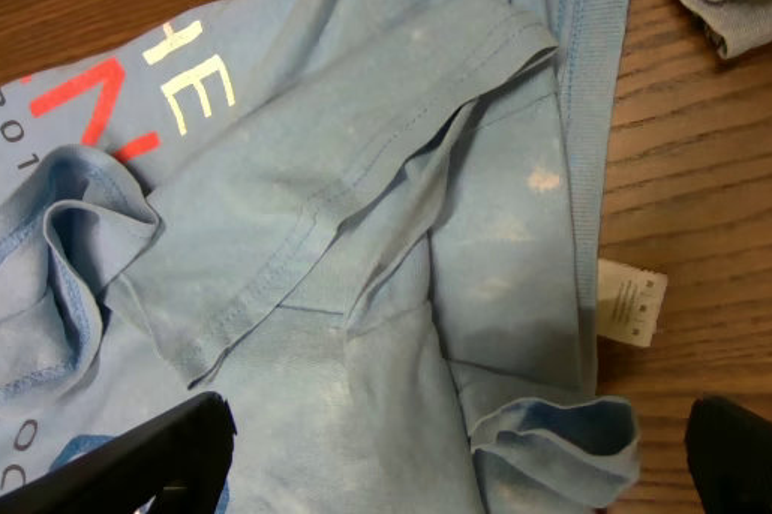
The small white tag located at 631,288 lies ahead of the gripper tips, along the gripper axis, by 7.6 cm.
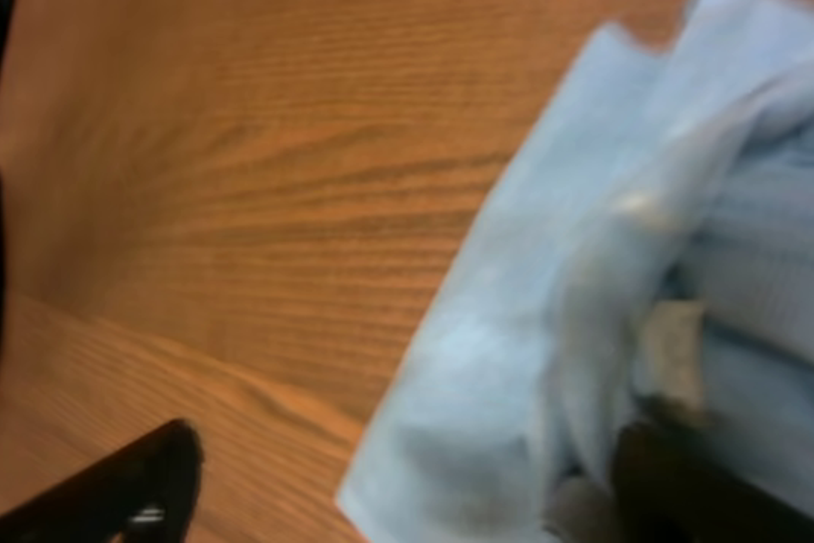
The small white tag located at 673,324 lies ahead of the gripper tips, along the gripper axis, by 5.0 cm.
